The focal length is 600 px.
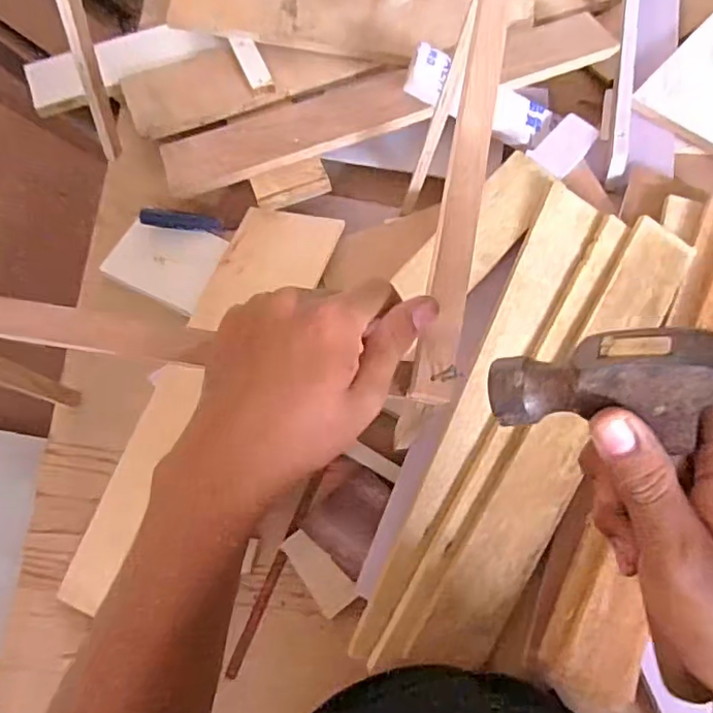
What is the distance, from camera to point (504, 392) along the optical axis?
0.25 m

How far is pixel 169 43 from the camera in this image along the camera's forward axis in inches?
33.49

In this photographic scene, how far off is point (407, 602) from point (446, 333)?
391 mm

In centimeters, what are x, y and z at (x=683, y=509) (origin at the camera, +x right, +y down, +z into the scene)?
(12.5, 5.8, 22.0)

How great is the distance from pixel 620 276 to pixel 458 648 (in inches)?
17.16

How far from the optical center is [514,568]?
23.90 inches

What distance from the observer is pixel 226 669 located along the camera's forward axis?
657 millimetres

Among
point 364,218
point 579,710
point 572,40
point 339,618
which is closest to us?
point 579,710

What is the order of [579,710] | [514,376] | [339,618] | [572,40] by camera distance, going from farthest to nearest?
[572,40] > [339,618] > [579,710] > [514,376]

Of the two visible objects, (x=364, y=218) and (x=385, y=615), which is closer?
(x=385, y=615)

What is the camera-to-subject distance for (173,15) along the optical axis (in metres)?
0.85

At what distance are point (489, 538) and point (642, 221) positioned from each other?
0.40m

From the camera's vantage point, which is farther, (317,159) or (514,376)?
(317,159)

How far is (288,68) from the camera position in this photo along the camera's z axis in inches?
33.66

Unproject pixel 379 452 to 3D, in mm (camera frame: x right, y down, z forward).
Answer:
(28, 110, 691)

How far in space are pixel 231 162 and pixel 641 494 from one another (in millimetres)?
712

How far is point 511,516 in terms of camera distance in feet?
2.02

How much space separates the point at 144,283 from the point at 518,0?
2.293 feet

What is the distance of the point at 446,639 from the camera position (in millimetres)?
601

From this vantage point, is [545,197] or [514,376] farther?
[545,197]

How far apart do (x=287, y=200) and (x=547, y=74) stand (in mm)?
402

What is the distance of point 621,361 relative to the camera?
0.731 feet

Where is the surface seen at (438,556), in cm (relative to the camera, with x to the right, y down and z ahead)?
(8.6, 20.7, 62.0)
